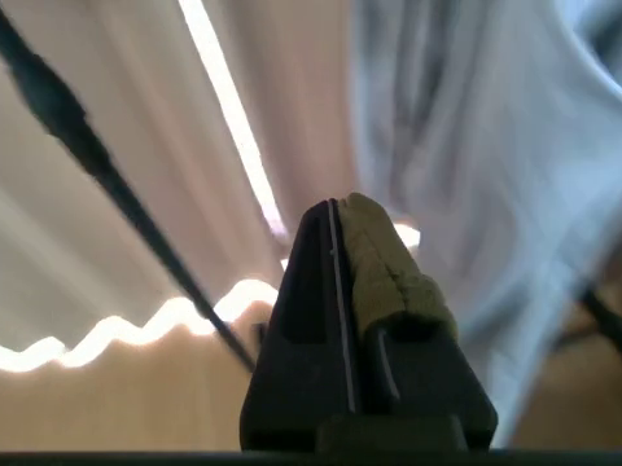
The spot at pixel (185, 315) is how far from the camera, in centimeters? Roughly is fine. approximately 109 cm
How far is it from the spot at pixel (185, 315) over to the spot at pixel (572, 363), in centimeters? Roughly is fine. approximately 89 cm
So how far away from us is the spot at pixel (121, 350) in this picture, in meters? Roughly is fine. approximately 1.06 m
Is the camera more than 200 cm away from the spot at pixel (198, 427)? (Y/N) N
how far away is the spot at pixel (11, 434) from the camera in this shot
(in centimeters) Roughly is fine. approximately 99 cm
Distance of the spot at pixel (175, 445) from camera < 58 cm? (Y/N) N
